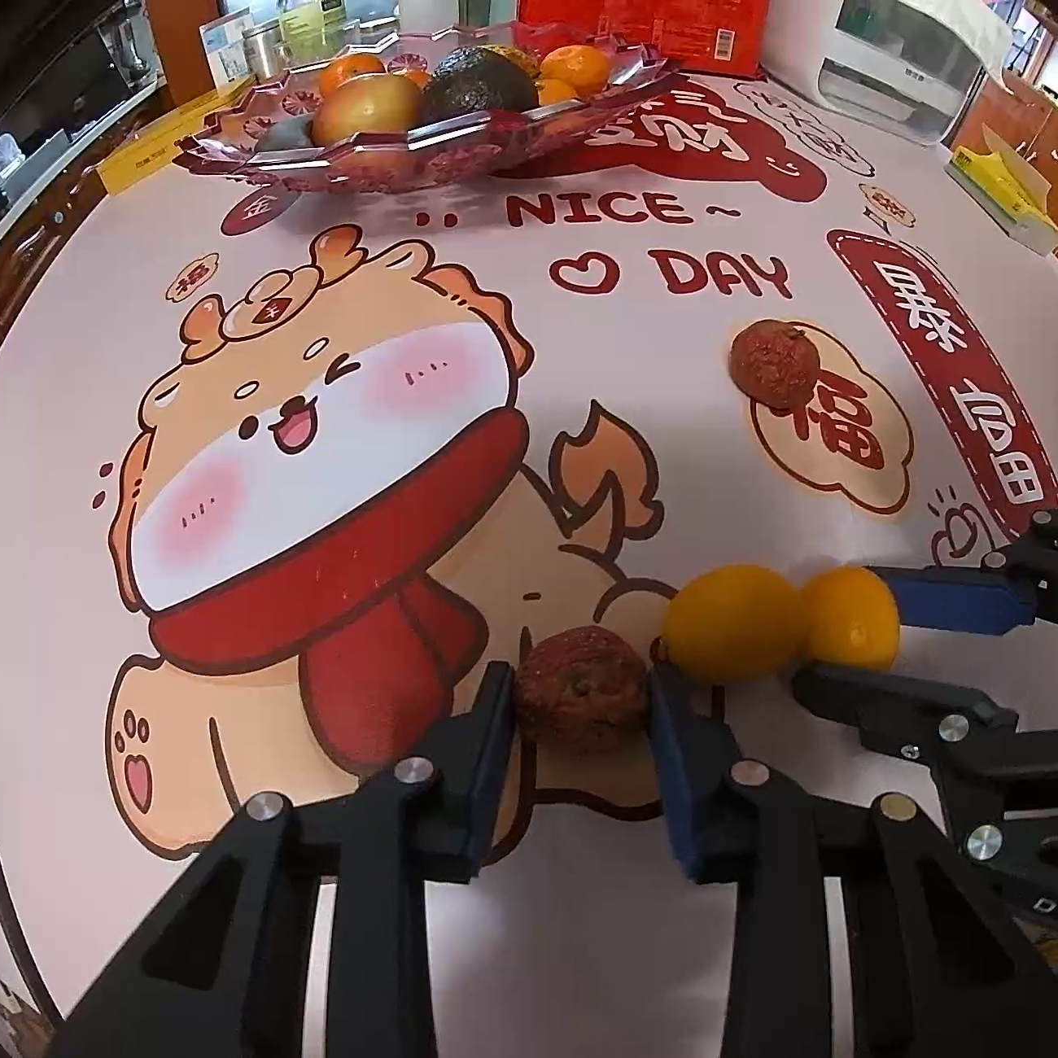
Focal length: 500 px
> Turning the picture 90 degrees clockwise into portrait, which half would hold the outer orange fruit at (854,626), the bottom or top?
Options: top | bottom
bottom
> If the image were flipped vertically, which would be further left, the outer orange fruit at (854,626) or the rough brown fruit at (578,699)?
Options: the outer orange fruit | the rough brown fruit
the rough brown fruit
